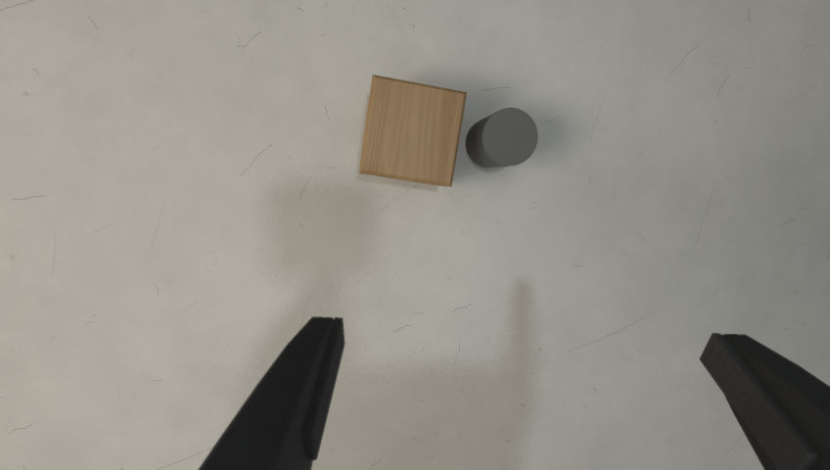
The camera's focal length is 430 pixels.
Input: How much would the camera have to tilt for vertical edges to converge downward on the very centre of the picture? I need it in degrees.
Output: 10°
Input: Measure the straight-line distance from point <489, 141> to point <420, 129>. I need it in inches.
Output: 1.6 inches
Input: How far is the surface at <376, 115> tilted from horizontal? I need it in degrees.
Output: 0°
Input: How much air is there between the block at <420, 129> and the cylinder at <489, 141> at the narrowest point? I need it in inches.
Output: 0.5 inches
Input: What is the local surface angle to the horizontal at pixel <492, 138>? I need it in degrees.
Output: 0°
